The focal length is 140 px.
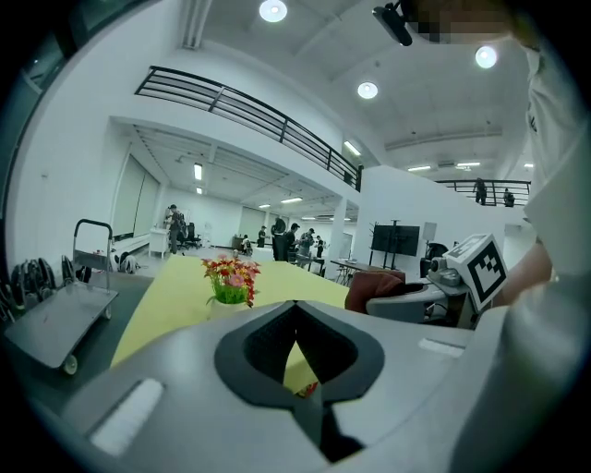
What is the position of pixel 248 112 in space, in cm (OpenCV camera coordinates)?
(-89.6, -238.1, 213.5)

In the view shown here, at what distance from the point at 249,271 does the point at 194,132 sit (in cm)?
257.7

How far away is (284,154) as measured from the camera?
2.583m

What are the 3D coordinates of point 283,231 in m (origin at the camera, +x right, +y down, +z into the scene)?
(-0.119, -0.030, 1.509)

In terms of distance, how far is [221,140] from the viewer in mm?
1893

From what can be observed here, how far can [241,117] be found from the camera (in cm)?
211.4

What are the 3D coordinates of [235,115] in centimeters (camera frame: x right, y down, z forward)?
(-111.1, -225.2, 204.2)

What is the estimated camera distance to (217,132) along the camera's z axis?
1.822 meters

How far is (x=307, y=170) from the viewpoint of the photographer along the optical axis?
9.691 feet

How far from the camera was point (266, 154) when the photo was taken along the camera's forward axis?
237.9cm

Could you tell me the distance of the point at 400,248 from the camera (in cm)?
291.0

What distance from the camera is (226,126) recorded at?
1.870 metres

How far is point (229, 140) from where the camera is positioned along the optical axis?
1963 millimetres
